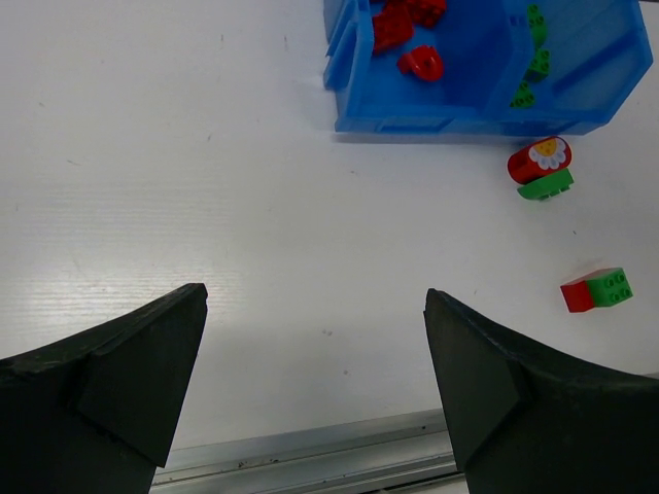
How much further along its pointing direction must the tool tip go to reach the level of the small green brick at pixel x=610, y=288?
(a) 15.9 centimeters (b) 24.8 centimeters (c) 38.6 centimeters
a
